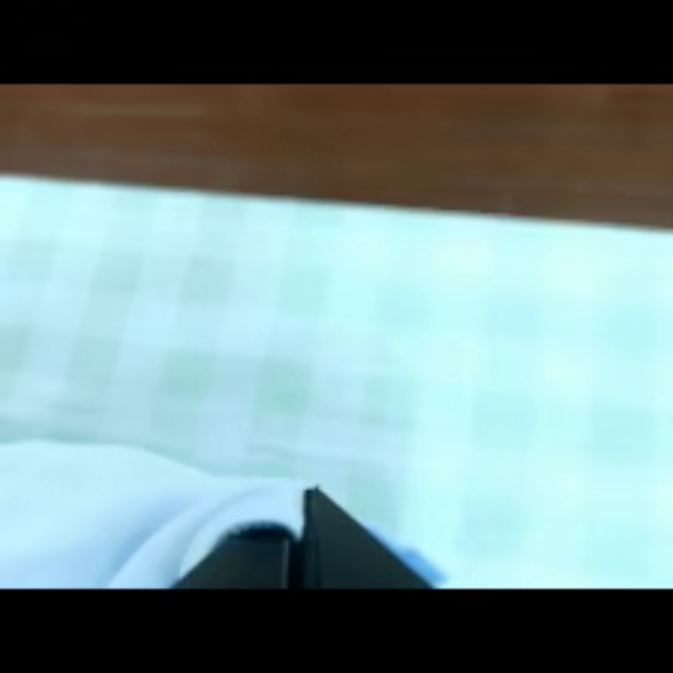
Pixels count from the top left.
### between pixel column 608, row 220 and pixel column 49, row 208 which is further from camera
pixel column 49, row 208

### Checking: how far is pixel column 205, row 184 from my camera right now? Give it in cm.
59.0 cm.

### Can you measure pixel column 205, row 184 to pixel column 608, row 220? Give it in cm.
That's roughly 32.5 cm.

